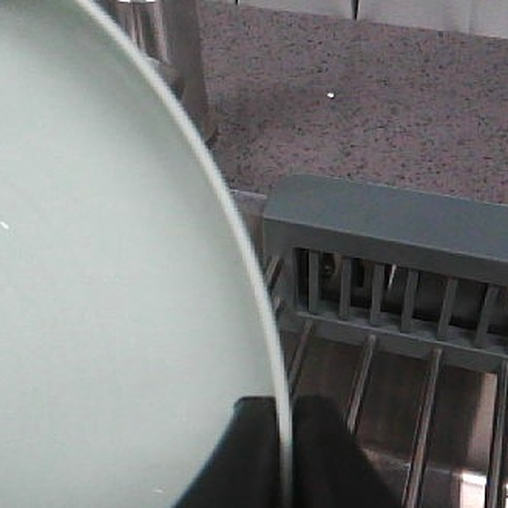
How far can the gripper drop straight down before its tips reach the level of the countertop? 15.4 centimetres
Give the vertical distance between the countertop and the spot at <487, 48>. 0.0 centimetres
